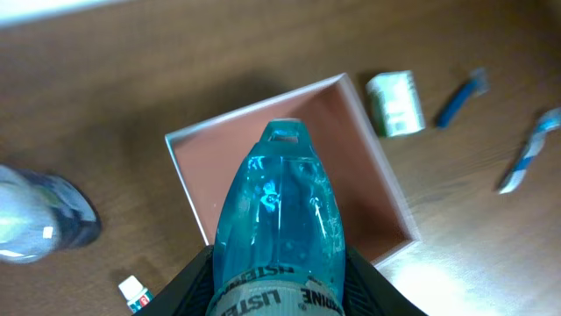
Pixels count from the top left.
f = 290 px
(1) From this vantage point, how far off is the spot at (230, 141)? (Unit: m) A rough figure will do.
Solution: ~0.36 m.
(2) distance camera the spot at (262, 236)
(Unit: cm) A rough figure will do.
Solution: ~7 cm.
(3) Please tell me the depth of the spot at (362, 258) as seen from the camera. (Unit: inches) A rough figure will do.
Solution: ~3 in.
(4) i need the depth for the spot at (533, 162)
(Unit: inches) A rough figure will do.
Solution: ~18 in.
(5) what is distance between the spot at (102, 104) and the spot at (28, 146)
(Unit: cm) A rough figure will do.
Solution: ~9 cm.
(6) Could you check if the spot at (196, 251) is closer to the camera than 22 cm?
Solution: No.
